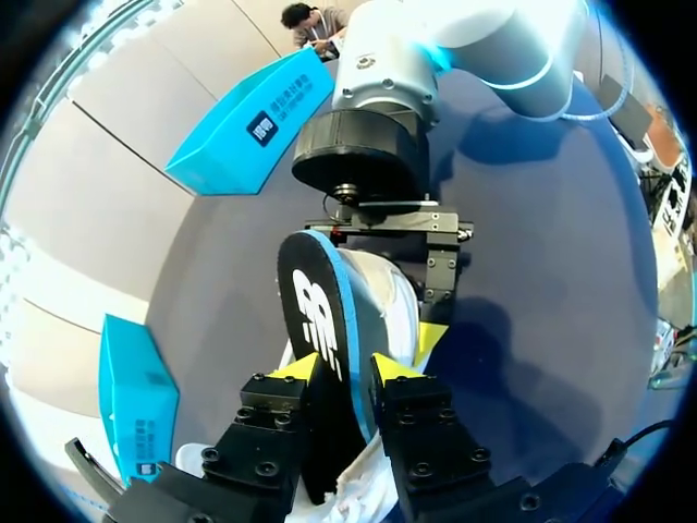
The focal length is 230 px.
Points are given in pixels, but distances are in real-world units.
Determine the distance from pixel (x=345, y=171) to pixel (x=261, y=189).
32.7 centimetres
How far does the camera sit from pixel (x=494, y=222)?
19.7 centimetres
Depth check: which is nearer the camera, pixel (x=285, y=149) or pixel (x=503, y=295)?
pixel (x=503, y=295)
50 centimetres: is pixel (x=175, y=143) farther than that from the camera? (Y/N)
Y
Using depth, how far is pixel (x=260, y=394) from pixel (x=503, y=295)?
20.1 centimetres
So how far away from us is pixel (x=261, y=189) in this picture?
38.4 centimetres
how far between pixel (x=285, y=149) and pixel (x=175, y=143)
143.6 centimetres
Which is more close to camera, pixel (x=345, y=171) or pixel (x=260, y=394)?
pixel (x=260, y=394)
